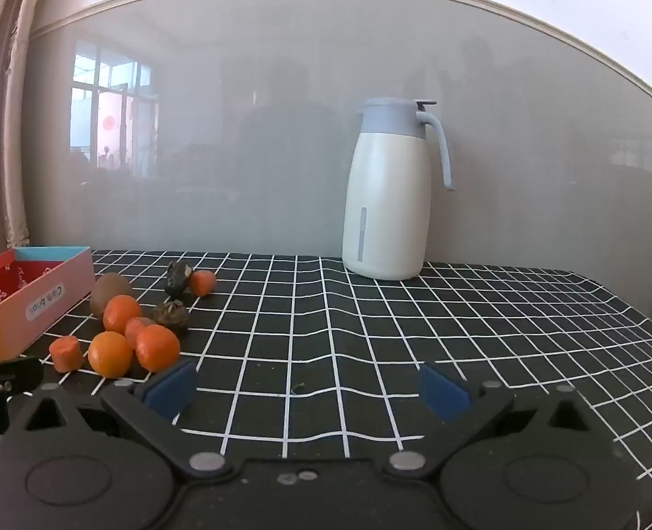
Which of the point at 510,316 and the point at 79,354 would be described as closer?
the point at 79,354

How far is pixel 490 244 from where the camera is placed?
60.9 centimetres

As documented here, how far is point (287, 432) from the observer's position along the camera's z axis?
0.672 ft

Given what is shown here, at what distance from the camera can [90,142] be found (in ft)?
1.73

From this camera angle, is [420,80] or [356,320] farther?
[420,80]

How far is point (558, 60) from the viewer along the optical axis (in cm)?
50.5

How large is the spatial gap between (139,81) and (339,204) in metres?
0.45

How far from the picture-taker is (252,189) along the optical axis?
1.873ft

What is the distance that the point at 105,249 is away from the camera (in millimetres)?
586

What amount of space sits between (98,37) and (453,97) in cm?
71.9

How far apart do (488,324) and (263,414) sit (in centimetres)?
28.9

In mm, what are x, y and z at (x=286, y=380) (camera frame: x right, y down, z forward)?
(-31, 92, 260)

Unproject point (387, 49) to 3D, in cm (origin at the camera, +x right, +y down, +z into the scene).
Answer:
(11.3, -38.2, 51.0)

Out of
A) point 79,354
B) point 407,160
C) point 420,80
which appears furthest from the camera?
point 420,80

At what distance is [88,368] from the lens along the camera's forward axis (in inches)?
9.14

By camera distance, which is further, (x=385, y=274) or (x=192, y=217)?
(x=192, y=217)

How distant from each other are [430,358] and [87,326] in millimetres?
354

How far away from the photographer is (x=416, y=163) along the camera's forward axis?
448 mm

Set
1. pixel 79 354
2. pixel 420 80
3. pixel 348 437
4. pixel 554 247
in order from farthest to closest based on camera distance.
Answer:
pixel 554 247 > pixel 420 80 > pixel 79 354 > pixel 348 437

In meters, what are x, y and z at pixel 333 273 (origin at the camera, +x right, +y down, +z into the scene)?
(0.011, 0.012, 0.500)

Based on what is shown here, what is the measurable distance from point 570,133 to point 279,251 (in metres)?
0.67

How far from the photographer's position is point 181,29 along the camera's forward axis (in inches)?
18.92

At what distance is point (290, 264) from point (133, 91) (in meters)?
0.45
